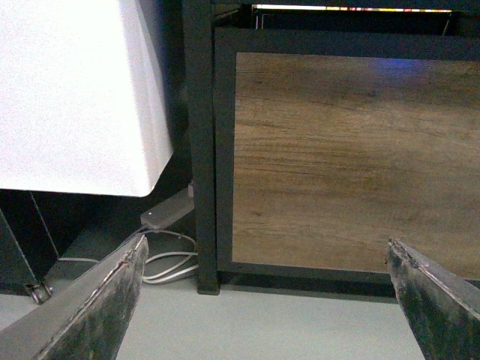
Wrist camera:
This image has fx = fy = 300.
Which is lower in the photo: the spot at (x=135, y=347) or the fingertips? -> In the photo, the spot at (x=135, y=347) appears lower than the fingertips.
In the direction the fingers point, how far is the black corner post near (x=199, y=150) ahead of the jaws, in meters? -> 0.362 m more.
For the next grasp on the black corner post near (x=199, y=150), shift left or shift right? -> Left.
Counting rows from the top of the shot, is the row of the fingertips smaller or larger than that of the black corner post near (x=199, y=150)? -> The row number is larger for the fingertips.
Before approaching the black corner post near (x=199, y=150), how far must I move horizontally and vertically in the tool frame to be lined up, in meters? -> Move 0.072 m to the left and 0.124 m down.
